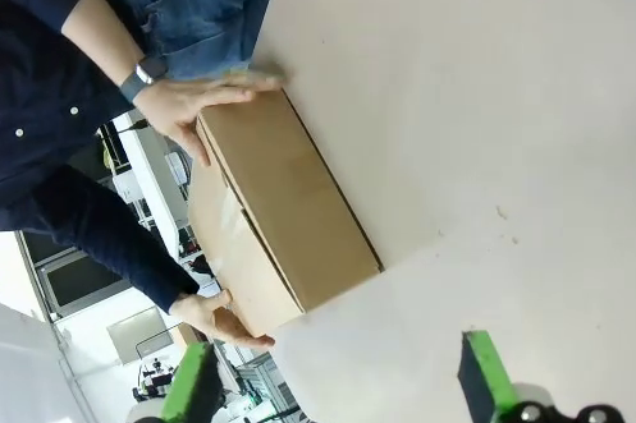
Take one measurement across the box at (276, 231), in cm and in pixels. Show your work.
Actual size ≈ 23.9 cm
Edge pixels: (208, 107), (317, 306)
Size in pixels = √((317 − 208)² + (306 − 107)²) = 227 px
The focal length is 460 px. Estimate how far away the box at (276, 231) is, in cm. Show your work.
Depth = focal length × actual size ÷ size in pixels = 460 × 23.9 ÷ 227 = 48.4 cm
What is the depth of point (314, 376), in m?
0.899
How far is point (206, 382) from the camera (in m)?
0.125
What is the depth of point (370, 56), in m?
0.370
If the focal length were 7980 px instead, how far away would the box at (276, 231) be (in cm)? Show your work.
Depth = focal length × actual size ÷ size in pixels = 7980 × 23.9 ÷ 227 = 840.2 cm
